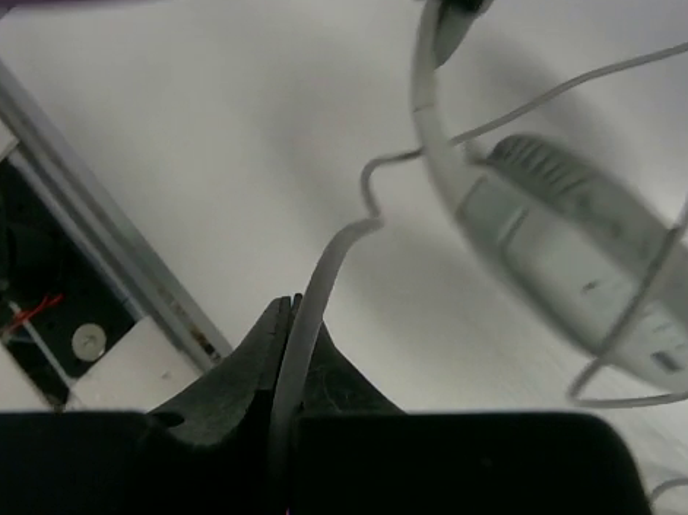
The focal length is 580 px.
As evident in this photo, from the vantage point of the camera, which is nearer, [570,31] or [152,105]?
[570,31]

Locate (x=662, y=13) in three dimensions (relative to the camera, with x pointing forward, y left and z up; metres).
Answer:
(0.406, -0.223, 0.171)

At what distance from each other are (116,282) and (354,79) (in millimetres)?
252

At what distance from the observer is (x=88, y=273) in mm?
466

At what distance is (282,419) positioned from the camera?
0.08 m

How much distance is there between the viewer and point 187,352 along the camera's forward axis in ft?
1.47

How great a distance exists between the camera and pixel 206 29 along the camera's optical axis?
473 mm

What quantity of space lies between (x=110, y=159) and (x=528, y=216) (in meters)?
0.39

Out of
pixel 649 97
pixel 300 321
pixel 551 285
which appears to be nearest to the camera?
pixel 300 321

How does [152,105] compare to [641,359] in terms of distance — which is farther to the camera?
[152,105]

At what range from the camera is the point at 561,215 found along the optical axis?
193 millimetres

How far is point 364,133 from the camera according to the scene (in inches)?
17.25

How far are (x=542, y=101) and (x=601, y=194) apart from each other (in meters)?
0.24

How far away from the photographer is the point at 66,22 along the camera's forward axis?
0.50m

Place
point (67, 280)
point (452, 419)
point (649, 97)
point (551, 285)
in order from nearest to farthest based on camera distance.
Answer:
point (452, 419), point (551, 285), point (649, 97), point (67, 280)

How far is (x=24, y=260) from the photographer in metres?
0.42

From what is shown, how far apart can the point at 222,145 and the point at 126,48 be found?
5.23 inches

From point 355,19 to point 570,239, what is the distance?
1.052ft

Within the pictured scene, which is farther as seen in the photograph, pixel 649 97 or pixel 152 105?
pixel 152 105

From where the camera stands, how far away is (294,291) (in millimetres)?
437

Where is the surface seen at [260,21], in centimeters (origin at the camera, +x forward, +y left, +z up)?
(46.4, 6.9, 19.5)

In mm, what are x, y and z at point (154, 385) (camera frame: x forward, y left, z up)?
(447, 148, -100)

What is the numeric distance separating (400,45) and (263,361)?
0.39 m
